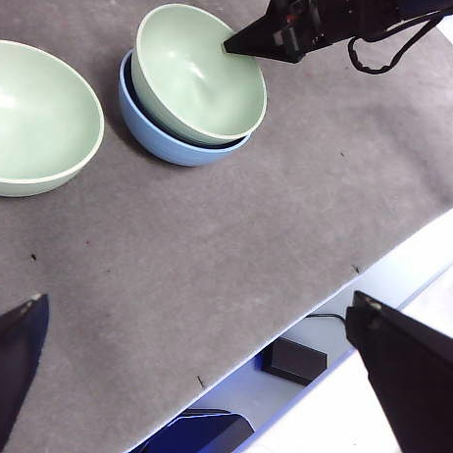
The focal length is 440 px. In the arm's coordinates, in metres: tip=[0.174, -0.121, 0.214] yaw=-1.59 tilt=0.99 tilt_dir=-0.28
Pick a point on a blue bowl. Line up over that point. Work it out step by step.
Blue bowl: pixel (166, 146)
Spot straight below the gripper: (83, 424)
Offset right in the picture: about 0.032 m
Offset up in the picture: about 0.214 m
Picture right, in the arm's axes = (cos(yaw), sin(yaw)) = (cos(-1.59), sin(-1.59)) = (-0.019, -1.000)
Picture up, in the arm's axes = (-sin(yaw), cos(yaw)) = (1.000, -0.019)
Move = offset right * picture right + offset up * picture up = 0.032 * (-0.019, -1.000) + 0.214 * (1.000, -0.019) = (0.213, -0.036) m
New position = tip + move = (0.174, -0.121) + (0.213, -0.036) = (0.387, -0.157) m
Distance to move = sqrt(0.213^2 + (-0.036)^2) = 0.216 m
Lined up to begin with (within 0.02 m)? 0.216 >= 0.02, so no
